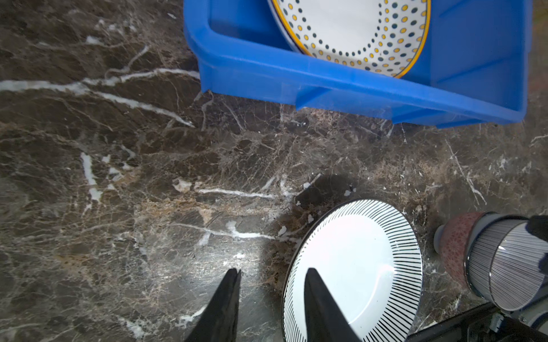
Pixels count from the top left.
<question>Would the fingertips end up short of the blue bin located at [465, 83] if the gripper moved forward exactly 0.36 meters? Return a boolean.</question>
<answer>False</answer>
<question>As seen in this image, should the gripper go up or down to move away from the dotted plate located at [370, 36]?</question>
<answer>Down.</answer>
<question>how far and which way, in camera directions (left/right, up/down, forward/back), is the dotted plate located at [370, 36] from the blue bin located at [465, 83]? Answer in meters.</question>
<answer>Left: 0.151 meters, up: 0.036 meters, back: 0.038 meters.</answer>
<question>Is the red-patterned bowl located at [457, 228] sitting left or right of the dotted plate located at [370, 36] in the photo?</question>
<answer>Right.</answer>
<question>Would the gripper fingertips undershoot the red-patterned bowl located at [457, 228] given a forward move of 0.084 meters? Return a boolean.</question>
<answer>True</answer>
